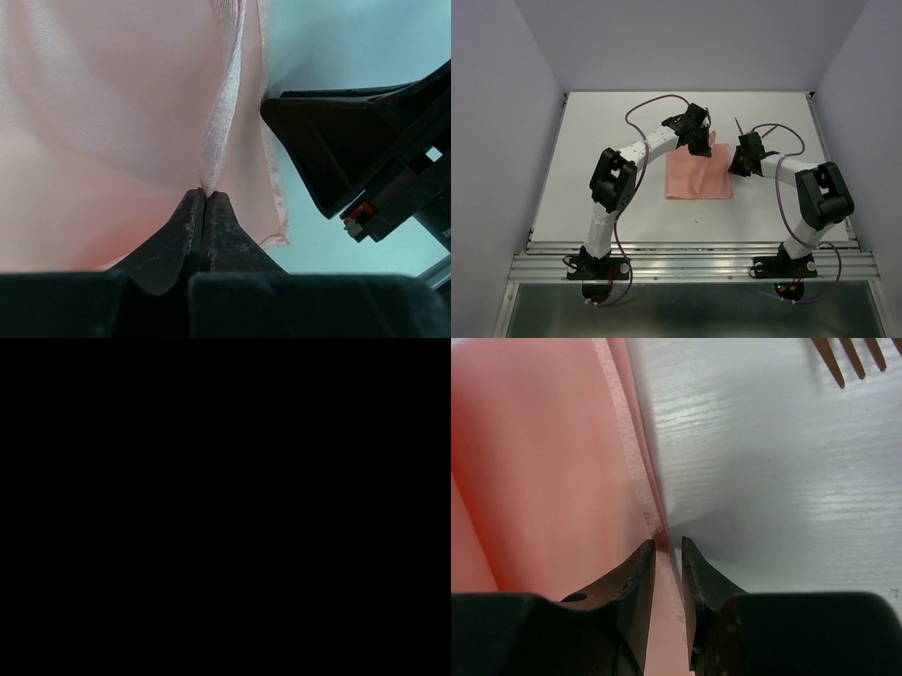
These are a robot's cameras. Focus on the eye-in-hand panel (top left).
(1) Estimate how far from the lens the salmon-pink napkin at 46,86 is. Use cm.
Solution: That's 19 centimetres.
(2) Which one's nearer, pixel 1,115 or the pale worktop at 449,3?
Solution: Going with pixel 1,115.
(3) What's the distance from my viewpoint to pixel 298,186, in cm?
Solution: That's 30 centimetres.
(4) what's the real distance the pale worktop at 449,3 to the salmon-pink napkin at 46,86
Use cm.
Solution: Roughly 29 centimetres.
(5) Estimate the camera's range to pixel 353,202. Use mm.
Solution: About 205 millimetres.
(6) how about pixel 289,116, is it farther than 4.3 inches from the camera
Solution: Yes
